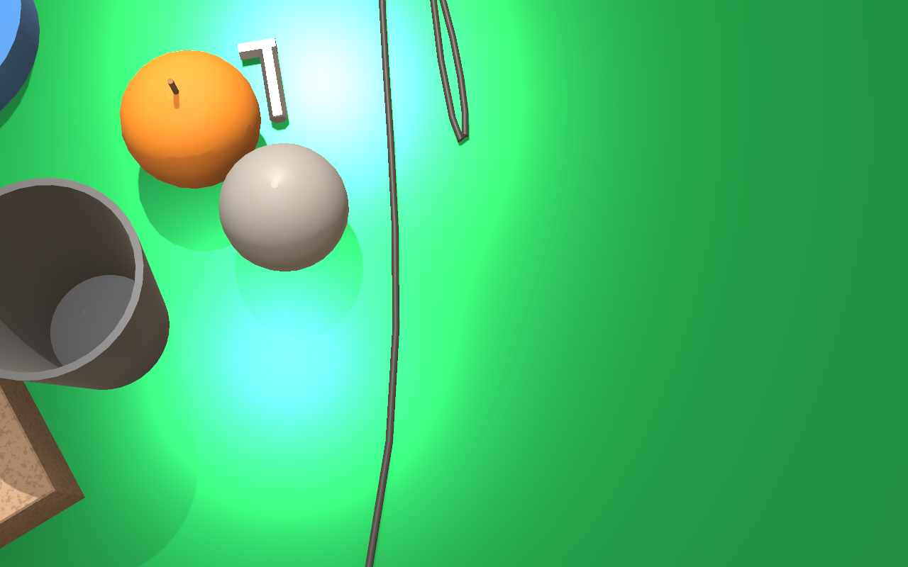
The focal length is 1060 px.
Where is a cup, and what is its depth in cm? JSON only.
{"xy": [74, 289], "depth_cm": 48.2}
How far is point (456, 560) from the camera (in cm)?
45.5
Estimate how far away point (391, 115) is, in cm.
50.8
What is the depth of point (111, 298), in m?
0.481
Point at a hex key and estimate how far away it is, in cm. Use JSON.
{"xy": [269, 75], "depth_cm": 50.8}
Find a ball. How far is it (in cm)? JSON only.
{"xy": [284, 207], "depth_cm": 44.0}
